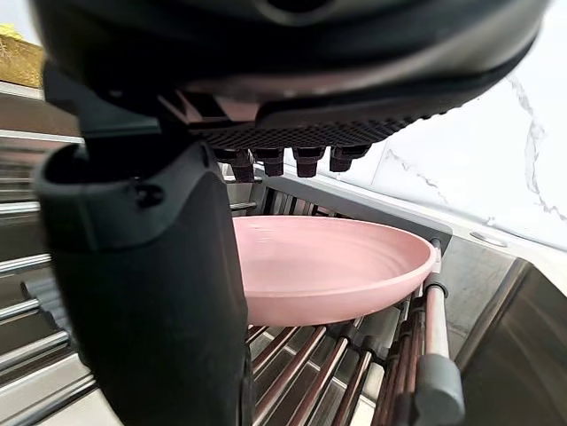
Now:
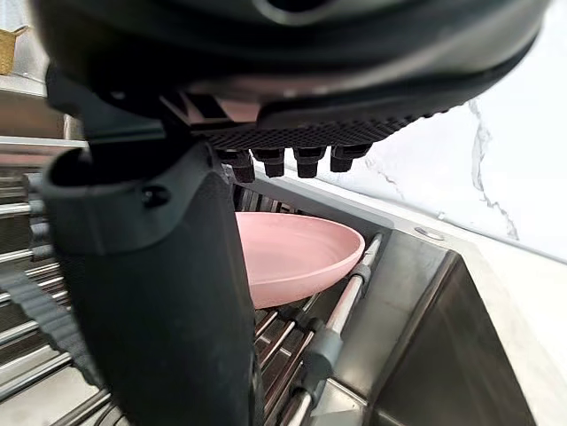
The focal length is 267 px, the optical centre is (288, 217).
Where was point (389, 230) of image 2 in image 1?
[448, 236]
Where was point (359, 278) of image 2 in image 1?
[439, 289]
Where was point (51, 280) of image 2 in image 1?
hidden
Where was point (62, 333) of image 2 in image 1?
hidden
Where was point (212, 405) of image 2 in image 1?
on the gripper
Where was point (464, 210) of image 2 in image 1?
[517, 215]
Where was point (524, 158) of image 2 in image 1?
out of view
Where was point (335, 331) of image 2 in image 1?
[444, 355]
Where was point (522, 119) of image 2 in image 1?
out of view
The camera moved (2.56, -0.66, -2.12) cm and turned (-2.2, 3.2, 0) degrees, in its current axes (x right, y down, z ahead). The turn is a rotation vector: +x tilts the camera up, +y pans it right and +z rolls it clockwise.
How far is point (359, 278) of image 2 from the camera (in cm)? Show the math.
Match in image 1: (439, 289)
Lens distortion: small
With the camera's turn undone = (439, 289) rotated by (2.2, -3.2, 0) degrees = (419, 276)
Disparity in x = 419 - 359 = 60 px
Pixels from centre = 419 - 288 = 131 px
Depth = (focal length · move right - pixels from centre · move ahead) / disparity = (267 · 2.56 - 131 · (-2.12)) / 60 = (683.52 - (-277.72)) / 60 = 961.24 / 60 = 16.0 cm
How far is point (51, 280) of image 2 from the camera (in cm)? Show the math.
Match in image 1: hidden, so can't triangulate
Depth ≈ 19.4 cm
